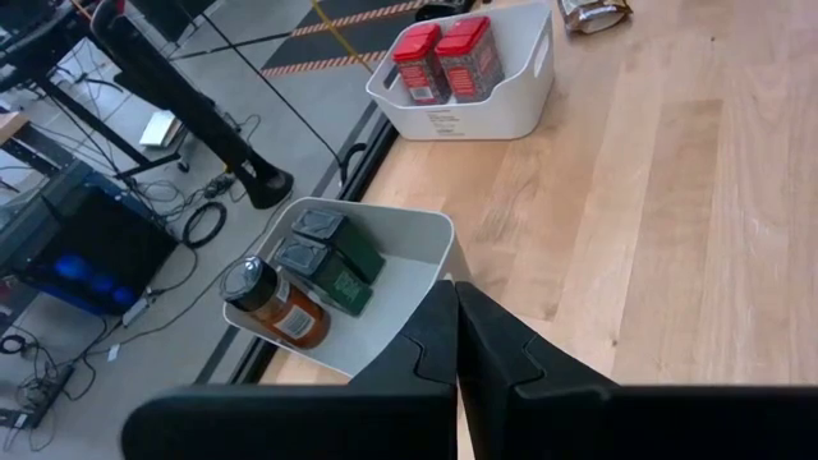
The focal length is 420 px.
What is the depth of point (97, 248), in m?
1.939
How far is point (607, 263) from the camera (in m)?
0.332
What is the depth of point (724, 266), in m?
0.296
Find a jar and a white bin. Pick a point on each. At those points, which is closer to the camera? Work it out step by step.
Jar: at (257, 289), depth ~ 33.1 cm
White bin: at (501, 116), depth ~ 43.0 cm
Depths: 33.1 < 43.0
Closer: jar
